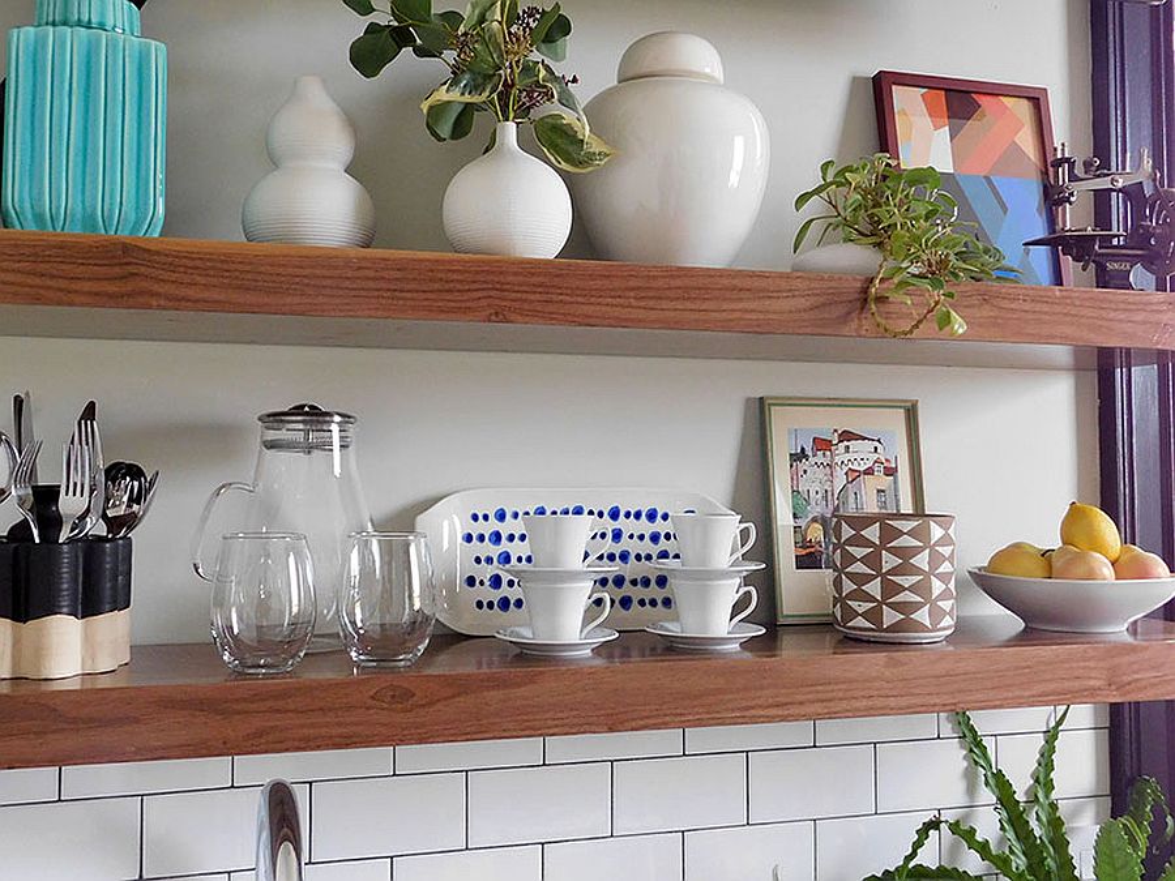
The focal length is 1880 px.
Input: Please tell me how long the white platter with blue dots is. No need to be exact. Answer in a sentence.
Output: Lengthwise, the white platter with blue dots comes in at around 0.3 m.
Input: What does the clear drinking glass seen at (263,601) measure across? No need to be exact. Answer in a sentence.
Output: To grasp the clear drinking glass seen at (263,601), the gripper must open about 0.1 m.
Input: Any idea how wide the white ceramic vase seen at (674,158) is? No need to be exact. Answer in a sentence.
Output: From the image, the width of the white ceramic vase seen at (674,158) is estimated at 0.2 m.
Input: For a 0.4 m opening, is the glass pitcher narrow enough? Yes or no?
Output: yes
Input: Which measures more along its longest side: the glass pitcher or the white ribbed gourd vase seen at (310,178)? Answer in a sentence.
Output: Between the glass pitcher and the white ribbed gourd vase seen at (310,178), the one that would be longer end to end is the glass pitcher.
